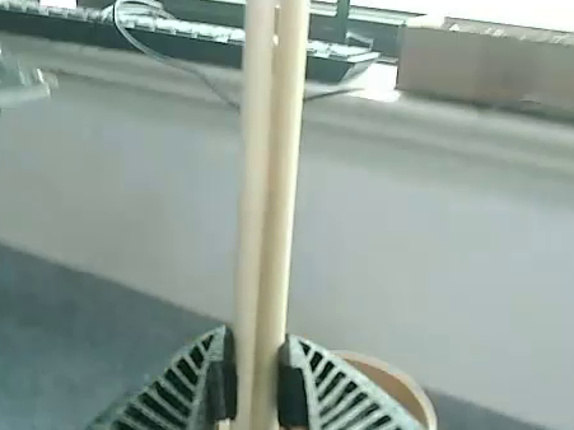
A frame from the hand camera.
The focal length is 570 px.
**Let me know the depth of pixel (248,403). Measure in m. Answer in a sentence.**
From the look of it, pixel (248,403) is 0.124 metres from the camera.

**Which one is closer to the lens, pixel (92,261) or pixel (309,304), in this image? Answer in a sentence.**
From the camera's viewpoint, the closer of pixel (92,261) and pixel (309,304) is pixel (309,304).

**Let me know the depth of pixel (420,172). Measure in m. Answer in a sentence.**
The range from the camera to pixel (420,172) is 0.488 metres.

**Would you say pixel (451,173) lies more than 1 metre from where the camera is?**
no

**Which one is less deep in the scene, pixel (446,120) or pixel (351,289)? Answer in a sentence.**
Of pixel (351,289) and pixel (446,120), the one nearer the lens is pixel (446,120).

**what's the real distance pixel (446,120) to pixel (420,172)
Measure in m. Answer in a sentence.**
distance from pixel (446,120) to pixel (420,172) is roughly 0.050 metres

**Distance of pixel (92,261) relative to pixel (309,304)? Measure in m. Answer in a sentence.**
Taking depth into account, pixel (309,304) and pixel (92,261) are 0.283 metres apart.

